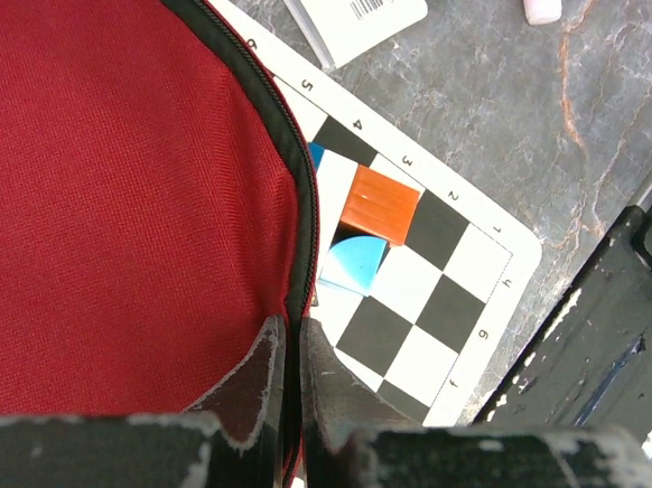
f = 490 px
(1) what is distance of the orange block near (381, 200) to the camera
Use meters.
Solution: 0.254
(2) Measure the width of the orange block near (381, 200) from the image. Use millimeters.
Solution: 37
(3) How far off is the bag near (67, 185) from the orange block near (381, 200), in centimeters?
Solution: 14.9
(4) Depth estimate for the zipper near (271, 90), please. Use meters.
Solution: 0.172
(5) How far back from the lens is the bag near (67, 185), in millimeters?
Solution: 177
